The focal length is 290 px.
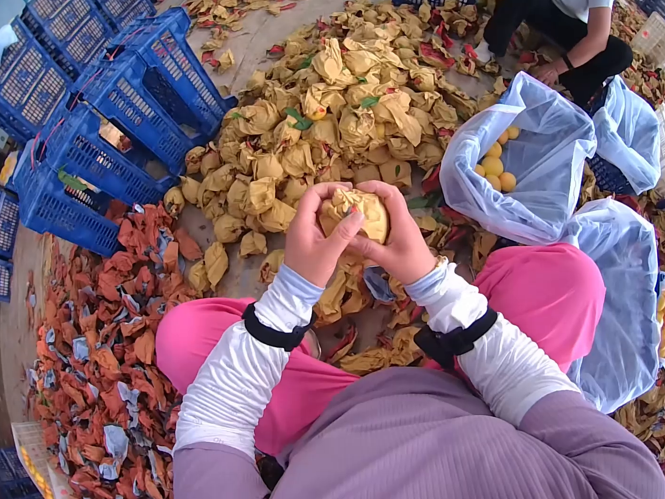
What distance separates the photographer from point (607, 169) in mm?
676

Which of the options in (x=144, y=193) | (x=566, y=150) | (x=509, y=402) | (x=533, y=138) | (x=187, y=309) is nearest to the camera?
(x=509, y=402)

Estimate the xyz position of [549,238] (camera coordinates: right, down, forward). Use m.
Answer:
(0.473, -0.024, 0.506)

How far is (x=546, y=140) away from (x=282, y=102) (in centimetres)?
83.0

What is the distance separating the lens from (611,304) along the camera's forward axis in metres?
0.490

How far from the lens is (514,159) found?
0.760 metres

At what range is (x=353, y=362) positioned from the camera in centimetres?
70.3

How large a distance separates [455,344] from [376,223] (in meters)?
0.187

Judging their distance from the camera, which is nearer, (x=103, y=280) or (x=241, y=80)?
(x=103, y=280)

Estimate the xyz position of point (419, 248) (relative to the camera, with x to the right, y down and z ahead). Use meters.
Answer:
(0.102, -0.001, 0.332)

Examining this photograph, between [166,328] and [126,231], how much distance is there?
67.1cm

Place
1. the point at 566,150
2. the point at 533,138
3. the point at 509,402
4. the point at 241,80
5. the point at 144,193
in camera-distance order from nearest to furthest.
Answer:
1. the point at 509,402
2. the point at 566,150
3. the point at 533,138
4. the point at 144,193
5. the point at 241,80

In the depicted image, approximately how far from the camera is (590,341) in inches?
11.27

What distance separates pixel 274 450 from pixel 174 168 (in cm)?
93.1

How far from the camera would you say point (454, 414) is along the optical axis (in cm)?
28.9

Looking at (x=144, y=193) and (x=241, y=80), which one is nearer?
(x=144, y=193)

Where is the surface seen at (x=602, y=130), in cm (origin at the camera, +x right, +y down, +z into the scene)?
(82.1, -37.1, 53.8)

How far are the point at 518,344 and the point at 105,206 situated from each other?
133.6cm

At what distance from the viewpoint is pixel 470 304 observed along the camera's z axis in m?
0.318

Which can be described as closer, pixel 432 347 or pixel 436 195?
pixel 432 347

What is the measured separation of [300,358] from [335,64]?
0.674 m

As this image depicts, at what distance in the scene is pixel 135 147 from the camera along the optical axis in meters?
0.976

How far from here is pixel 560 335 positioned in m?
0.293
